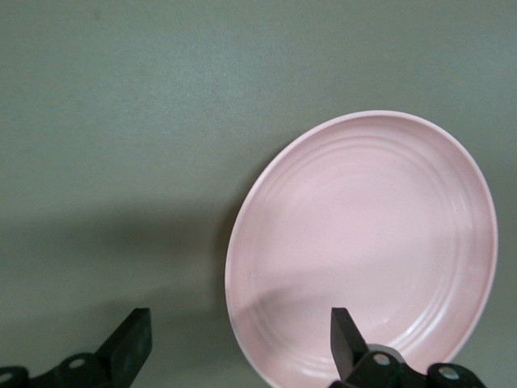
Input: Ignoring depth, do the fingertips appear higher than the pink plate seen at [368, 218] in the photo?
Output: No.
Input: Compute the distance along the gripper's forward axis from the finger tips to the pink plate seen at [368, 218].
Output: 2.4 inches.
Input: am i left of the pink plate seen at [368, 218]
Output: Yes.
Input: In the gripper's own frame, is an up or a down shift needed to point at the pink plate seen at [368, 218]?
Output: Up.
